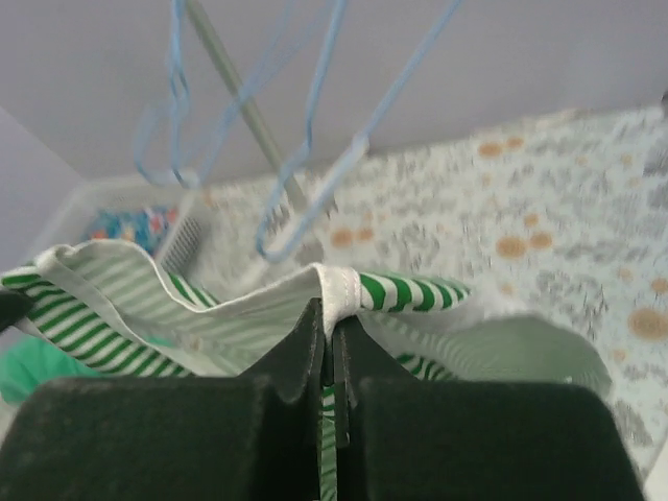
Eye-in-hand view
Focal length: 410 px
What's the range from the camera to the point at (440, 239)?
about 62.2 centimetres
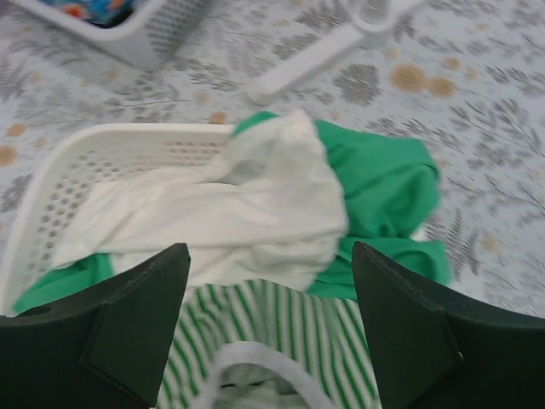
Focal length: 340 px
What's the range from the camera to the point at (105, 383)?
about 7.6 centimetres
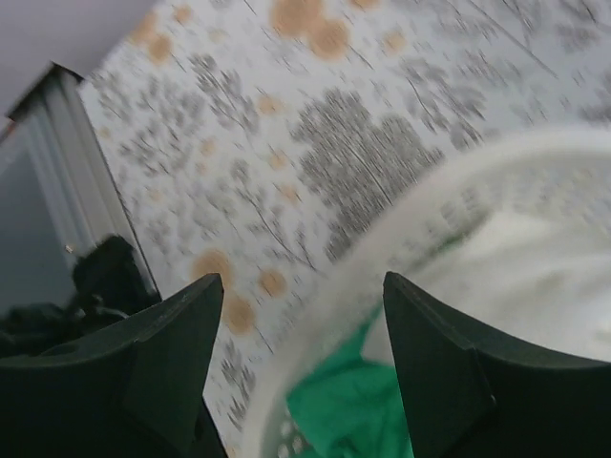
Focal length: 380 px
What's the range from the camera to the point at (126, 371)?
about 7.2 centimetres
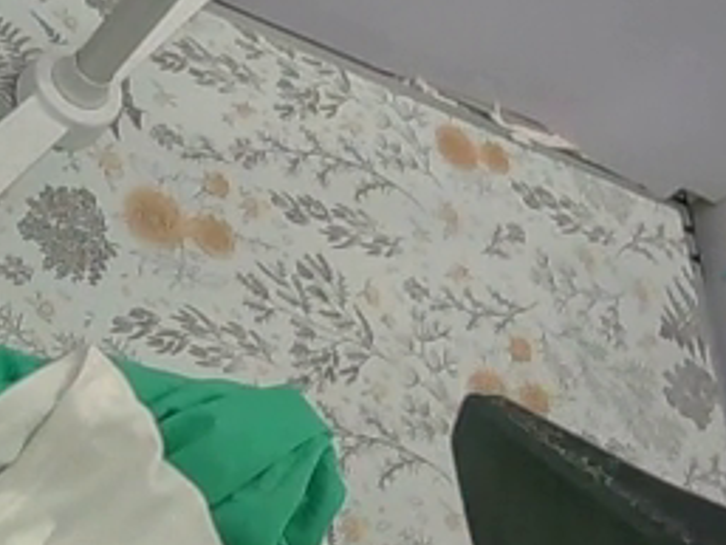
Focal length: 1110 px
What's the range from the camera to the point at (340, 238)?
about 74.2 centimetres
